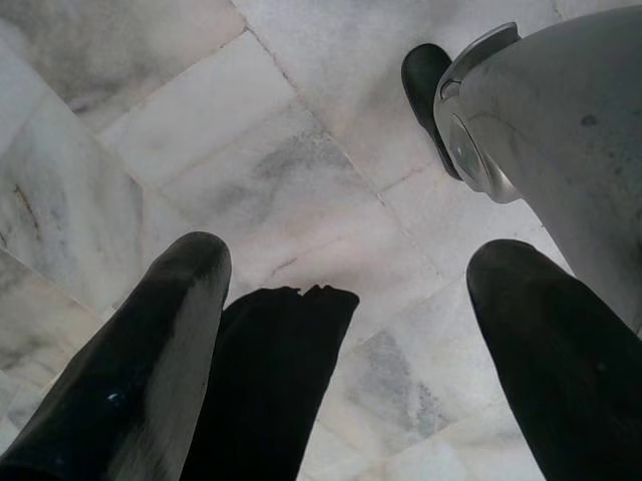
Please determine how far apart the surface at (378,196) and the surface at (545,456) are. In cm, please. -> I get 52.6 cm.
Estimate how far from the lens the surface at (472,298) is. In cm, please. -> It's about 9.9 cm away.
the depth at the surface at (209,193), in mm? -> Maybe 613 mm.
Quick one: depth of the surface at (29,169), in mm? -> It's 637 mm away.
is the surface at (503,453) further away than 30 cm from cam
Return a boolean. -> True
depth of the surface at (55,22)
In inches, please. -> Close to 21.5 in.
